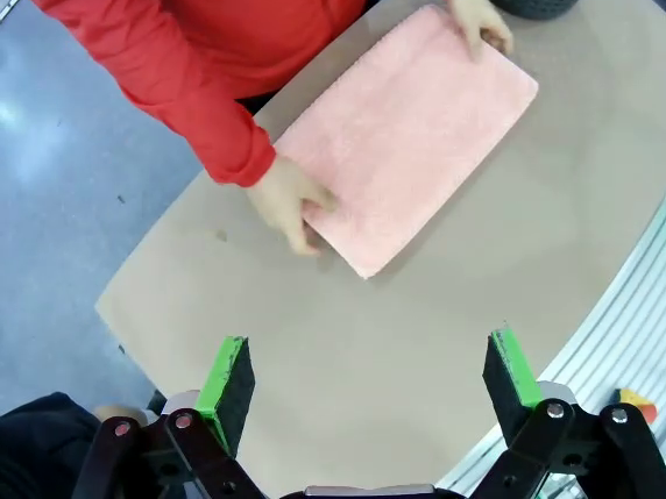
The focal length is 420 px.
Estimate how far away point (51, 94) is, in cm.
169.0
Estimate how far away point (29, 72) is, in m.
1.727
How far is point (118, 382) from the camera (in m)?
1.455
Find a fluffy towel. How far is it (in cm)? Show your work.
Location: (404, 126)
Edges: (343, 74), (457, 188)
Apparent size = sqrt((457 - 343)^2 + (188 - 74)^2) = 161 px
True size ≈ 24.5 cm
Distance = focal length * true size / apparent size = 420 * 24.5 / 161 = 63.9 cm
